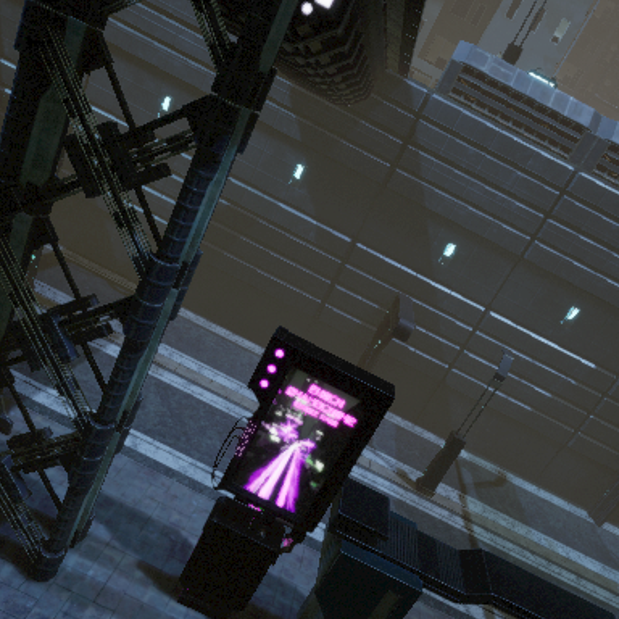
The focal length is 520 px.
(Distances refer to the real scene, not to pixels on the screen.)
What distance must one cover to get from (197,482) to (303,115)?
44.1 ft

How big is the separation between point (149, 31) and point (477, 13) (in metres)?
24.2

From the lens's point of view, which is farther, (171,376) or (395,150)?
(395,150)

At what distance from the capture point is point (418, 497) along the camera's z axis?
57.4ft

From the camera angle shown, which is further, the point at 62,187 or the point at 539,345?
the point at 539,345

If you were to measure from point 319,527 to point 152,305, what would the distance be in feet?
30.1

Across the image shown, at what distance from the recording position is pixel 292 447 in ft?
29.9

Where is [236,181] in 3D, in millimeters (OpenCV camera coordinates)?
(-2854, -5013, 20495)

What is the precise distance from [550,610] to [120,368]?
862 cm

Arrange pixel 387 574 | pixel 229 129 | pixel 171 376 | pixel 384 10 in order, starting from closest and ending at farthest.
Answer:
pixel 229 129
pixel 387 574
pixel 384 10
pixel 171 376

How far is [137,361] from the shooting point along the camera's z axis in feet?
26.9

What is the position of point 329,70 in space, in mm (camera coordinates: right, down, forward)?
(454, -5201, 11365)

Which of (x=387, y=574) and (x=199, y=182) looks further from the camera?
(x=387, y=574)

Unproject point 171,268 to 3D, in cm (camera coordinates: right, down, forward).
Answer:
(-196, -58, 745)

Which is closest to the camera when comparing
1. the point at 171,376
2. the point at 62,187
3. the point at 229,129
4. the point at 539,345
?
the point at 229,129

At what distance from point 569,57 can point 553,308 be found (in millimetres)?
41580

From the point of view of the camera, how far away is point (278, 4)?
6457 millimetres

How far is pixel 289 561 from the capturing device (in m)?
12.5

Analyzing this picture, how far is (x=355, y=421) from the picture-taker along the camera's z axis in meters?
8.79

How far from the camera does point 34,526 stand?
10439 millimetres

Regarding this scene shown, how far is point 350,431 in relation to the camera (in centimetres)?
886

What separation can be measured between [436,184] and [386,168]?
1974 millimetres

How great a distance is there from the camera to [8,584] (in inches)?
364
